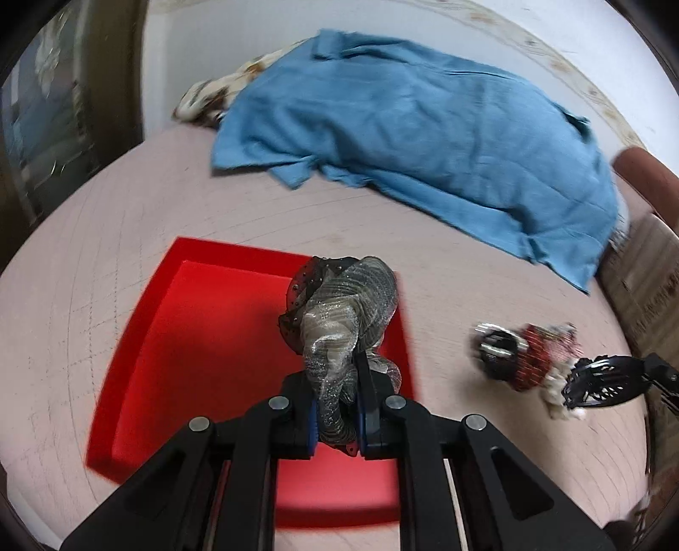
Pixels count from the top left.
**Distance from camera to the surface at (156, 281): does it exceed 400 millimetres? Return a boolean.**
false

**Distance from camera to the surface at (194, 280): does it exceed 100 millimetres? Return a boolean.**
true

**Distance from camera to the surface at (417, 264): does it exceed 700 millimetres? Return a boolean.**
false

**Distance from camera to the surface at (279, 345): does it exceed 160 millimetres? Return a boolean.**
true

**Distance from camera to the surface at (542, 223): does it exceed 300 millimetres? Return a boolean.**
true

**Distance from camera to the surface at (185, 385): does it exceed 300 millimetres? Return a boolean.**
false

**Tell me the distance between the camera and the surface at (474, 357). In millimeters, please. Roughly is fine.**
approx. 259 millimetres

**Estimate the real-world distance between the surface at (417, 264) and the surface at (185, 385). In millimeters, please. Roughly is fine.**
approx. 308 millimetres

